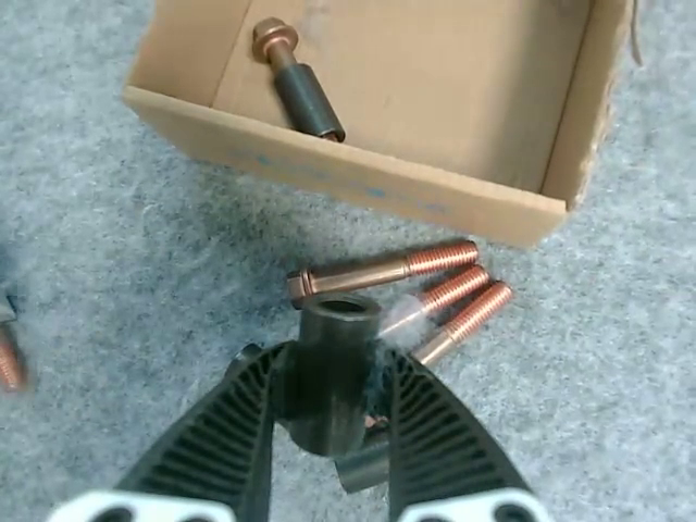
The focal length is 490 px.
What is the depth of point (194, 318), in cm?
20.4
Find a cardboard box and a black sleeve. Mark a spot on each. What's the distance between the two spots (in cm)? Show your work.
Cardboard box: at (326, 169), depth ≈ 16.8 cm
Black sleeve: at (326, 348), depth ≈ 11.2 cm
Offset across the image ≈ 5.2 cm
Depth offset = 16.8 - 11.2 = 5.6 cm
Total distance = sqrt(offset across the image^2 + depth offset^2) = sqrt(5.2^2 + 5.6^2) = 7.6 cm
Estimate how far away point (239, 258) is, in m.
0.206
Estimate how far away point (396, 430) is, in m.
0.095
